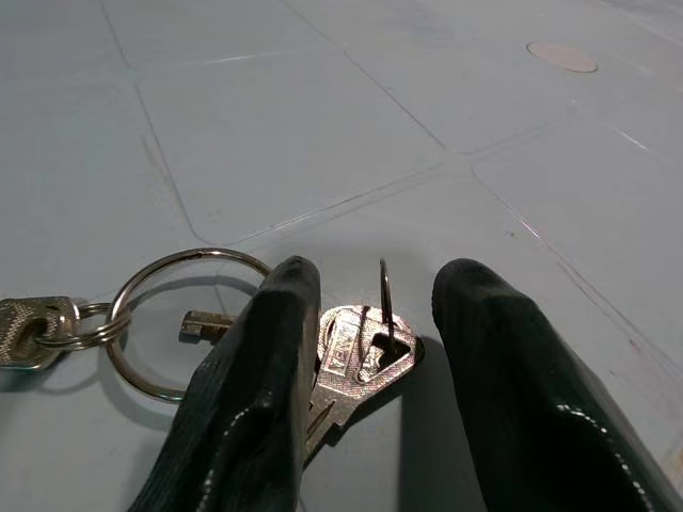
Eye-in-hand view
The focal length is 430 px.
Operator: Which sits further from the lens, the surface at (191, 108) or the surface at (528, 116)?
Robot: The surface at (528, 116).
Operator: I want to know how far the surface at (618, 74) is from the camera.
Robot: 26.4 cm.
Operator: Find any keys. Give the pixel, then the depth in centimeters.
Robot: (352, 358), 10.4 cm
